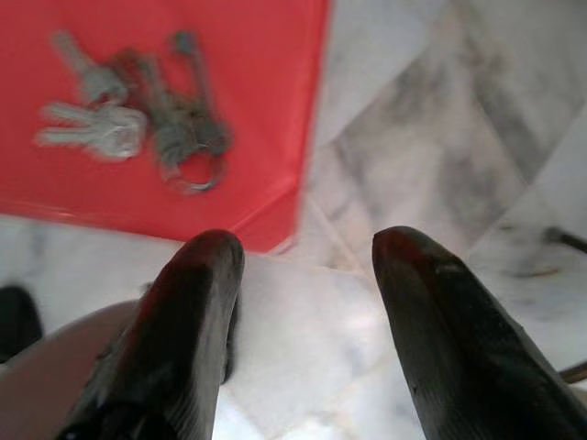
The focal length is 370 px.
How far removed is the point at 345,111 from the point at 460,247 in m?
0.314

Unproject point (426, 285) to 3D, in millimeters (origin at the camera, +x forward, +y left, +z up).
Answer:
(69, -26, -14)

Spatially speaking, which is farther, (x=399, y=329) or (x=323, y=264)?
(x=323, y=264)

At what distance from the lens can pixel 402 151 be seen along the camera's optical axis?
64.1 cm

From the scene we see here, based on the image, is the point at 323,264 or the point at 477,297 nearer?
the point at 477,297

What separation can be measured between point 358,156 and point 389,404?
1.440 feet

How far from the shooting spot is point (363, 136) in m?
0.637

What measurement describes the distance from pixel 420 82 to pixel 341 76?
5.53 inches

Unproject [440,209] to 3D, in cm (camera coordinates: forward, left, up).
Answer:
(64.5, -26.2, 0.6)

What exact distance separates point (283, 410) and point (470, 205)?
0.482 m

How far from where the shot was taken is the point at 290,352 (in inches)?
24.75

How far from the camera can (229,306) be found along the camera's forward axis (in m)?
0.090

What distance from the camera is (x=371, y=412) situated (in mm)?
640

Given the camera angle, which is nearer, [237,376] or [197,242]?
[197,242]

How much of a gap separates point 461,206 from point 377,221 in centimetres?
15.5

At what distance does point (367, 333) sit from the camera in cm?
63.7

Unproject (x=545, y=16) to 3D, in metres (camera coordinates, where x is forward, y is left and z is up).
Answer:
(0.749, -0.520, 0.400)

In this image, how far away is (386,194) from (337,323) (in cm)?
23.7

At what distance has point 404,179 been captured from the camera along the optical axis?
64.1cm

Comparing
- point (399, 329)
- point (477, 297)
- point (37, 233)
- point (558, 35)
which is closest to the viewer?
point (477, 297)

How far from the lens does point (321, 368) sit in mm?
632

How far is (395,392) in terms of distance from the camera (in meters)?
0.642

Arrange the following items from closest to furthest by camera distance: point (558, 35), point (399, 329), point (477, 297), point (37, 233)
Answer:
point (477, 297), point (399, 329), point (37, 233), point (558, 35)
